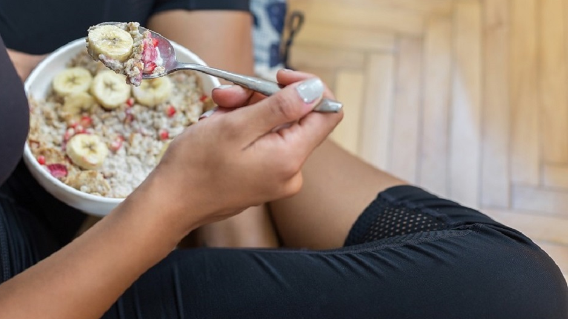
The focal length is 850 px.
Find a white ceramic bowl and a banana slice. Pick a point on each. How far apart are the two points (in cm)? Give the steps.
White ceramic bowl: pixel (40, 93), depth ≈ 72.7 cm
Banana slice: pixel (109, 42), depth ≈ 60.2 cm
Gap across the image ≈ 7.8 cm
Depth gap = 72.7 - 60.2 = 12.5 cm
Distance = √(gap across the image² + depth gap²) = √(7.8² + 12.5²) = 14.7 cm
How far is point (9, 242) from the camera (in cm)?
65.5
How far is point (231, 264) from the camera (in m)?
0.654
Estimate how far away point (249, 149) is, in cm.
56.2
